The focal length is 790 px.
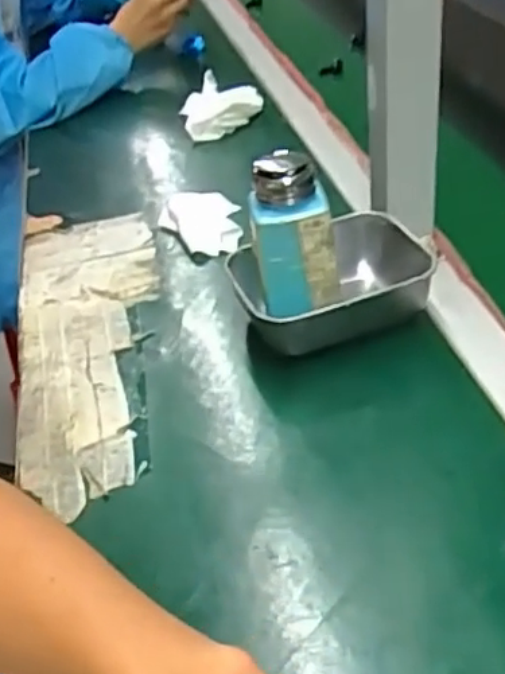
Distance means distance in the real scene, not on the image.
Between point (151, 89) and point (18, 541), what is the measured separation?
784 millimetres

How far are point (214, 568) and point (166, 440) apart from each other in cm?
10.6

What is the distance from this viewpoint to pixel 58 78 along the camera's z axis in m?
1.001

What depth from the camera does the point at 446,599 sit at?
39.2 cm

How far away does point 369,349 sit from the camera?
0.557 meters

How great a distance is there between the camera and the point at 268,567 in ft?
1.386

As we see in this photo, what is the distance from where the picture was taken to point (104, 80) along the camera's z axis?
100.4 centimetres

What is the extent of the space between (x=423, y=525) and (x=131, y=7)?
34.05 inches

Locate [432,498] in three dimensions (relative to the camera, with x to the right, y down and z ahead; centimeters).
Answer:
(10.1, 9.1, 44.5)

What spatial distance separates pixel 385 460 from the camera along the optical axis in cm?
47.9

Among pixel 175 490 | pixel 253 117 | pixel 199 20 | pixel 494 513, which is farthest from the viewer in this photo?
pixel 199 20

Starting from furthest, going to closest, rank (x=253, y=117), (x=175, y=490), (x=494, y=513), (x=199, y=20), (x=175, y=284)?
(x=199, y=20), (x=253, y=117), (x=175, y=284), (x=175, y=490), (x=494, y=513)

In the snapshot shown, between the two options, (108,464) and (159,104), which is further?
(159,104)

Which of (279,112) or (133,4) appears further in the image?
(133,4)

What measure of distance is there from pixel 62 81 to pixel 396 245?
0.589 m

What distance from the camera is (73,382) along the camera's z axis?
0.557 meters

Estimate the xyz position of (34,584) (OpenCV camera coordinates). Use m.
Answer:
(-0.094, 0.107, 0.340)

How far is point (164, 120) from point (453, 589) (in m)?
0.714

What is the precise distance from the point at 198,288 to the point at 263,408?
5.80 inches

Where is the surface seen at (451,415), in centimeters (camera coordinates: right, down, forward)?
(12.5, 4.9, 49.5)

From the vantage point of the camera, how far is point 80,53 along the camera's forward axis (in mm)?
1002

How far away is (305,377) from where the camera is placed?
552 millimetres

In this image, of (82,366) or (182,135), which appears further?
(182,135)
